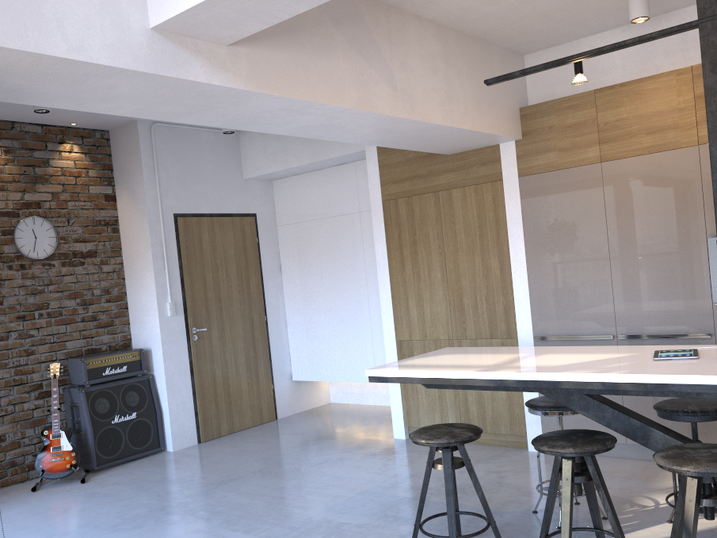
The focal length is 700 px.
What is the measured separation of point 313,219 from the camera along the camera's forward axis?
7073 millimetres

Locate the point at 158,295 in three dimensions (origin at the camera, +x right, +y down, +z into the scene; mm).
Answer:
(-1777, 240, 6240)

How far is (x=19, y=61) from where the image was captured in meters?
2.39

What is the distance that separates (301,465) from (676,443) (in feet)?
9.83

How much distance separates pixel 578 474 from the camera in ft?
9.74

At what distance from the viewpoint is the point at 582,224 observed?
4751 millimetres

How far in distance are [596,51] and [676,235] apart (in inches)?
65.3

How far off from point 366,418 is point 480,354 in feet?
10.2

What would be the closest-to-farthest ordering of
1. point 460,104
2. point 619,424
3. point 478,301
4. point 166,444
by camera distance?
1. point 619,424
2. point 460,104
3. point 478,301
4. point 166,444

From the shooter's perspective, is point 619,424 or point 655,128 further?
point 655,128

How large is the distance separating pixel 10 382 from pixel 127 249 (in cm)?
152

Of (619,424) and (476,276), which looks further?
(476,276)

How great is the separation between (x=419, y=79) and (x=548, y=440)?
2155mm

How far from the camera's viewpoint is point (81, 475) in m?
5.73

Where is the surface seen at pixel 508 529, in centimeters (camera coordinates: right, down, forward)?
(79, 138, 366)

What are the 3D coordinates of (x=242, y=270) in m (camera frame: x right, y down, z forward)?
(-1.15, 0.02, 7.00)

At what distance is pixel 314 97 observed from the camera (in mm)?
3348

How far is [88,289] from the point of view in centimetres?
623

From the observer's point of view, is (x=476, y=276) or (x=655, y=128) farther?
(x=476, y=276)

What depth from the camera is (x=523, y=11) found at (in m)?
4.19

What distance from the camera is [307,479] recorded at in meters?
4.95

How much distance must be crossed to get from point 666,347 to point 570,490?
3.30 feet

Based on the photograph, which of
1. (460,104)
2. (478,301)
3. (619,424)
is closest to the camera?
(619,424)
